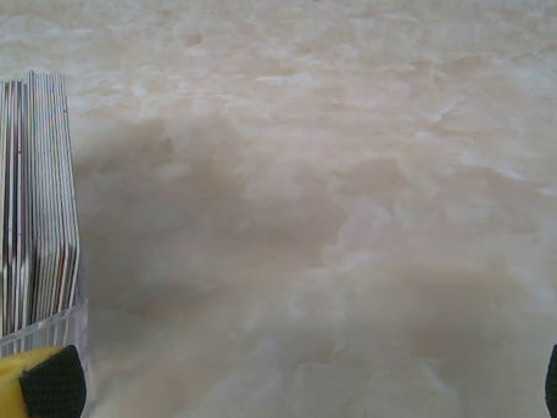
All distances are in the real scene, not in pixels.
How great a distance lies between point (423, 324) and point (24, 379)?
14.9 cm

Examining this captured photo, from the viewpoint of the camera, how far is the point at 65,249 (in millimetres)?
129

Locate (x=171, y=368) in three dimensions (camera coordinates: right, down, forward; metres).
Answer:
(-0.040, 0.060, 0.186)

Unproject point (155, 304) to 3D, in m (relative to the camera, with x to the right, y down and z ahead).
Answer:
(-0.051, 0.039, 0.204)

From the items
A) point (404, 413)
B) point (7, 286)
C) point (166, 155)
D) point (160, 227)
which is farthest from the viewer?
point (166, 155)

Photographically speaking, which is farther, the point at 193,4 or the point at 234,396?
the point at 193,4

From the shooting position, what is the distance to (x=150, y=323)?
199 millimetres

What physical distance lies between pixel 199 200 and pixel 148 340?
74mm

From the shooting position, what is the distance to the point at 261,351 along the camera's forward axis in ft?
0.617

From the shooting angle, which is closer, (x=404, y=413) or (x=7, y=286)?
(x=7, y=286)

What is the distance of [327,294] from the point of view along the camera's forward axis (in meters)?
0.202

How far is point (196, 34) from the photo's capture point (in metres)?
0.345

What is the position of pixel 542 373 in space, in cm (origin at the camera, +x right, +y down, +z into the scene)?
(9.9, 6.2, 17.5)

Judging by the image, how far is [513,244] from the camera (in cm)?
21.3

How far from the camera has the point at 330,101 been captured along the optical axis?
0.943 ft

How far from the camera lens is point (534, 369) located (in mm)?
176

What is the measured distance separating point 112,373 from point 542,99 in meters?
0.276

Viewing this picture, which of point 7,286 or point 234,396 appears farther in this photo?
point 234,396

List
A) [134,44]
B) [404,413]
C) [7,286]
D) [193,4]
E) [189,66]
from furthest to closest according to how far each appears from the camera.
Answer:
1. [193,4]
2. [134,44]
3. [189,66]
4. [404,413]
5. [7,286]

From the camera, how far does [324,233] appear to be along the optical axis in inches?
8.78

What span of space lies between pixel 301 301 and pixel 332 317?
1.4 centimetres

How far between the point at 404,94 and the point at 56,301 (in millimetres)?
228

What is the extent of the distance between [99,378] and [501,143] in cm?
22.6
